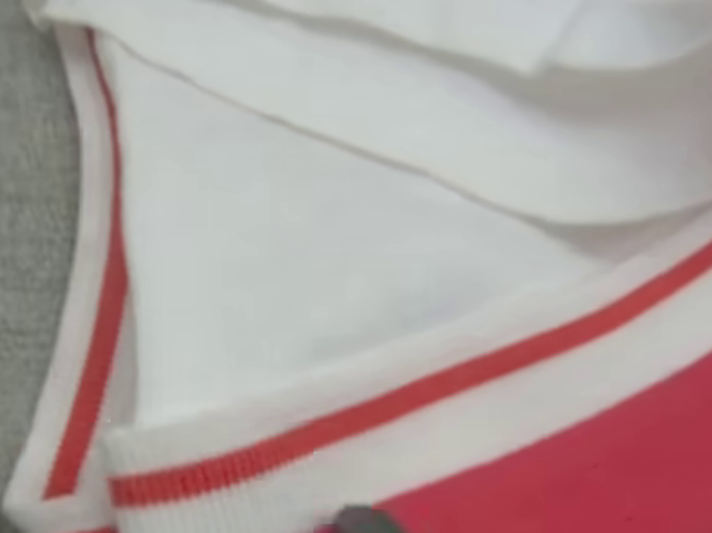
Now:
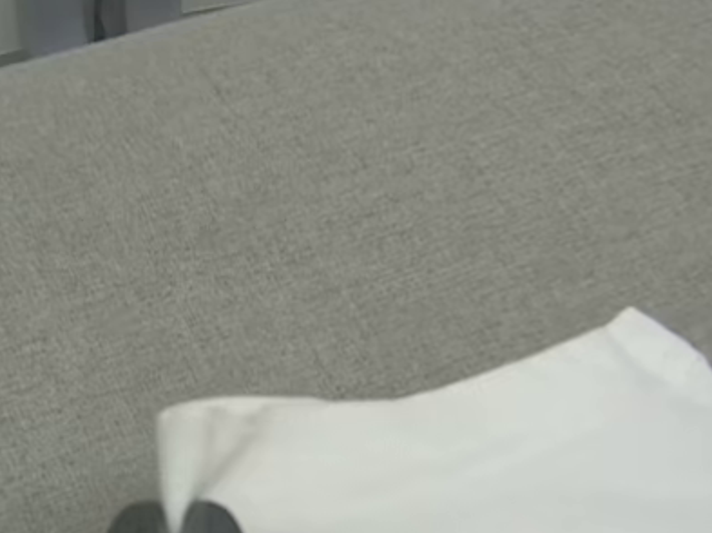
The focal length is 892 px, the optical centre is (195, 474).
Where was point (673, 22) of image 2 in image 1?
out of view
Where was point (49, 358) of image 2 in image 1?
out of view
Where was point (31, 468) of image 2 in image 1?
out of view
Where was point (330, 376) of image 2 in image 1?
out of view
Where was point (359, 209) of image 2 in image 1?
out of view
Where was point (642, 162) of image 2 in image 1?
out of view
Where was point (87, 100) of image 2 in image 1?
out of view
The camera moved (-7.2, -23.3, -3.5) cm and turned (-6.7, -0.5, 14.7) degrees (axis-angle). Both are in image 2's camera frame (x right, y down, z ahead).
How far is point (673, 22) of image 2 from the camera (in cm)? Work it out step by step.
Same point in image 1: out of view, so can't triangulate
Depth ≈ 28.6 cm
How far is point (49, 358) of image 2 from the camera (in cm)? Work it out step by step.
Same point in image 1: out of view, so can't triangulate
Depth ≈ 22.3 cm
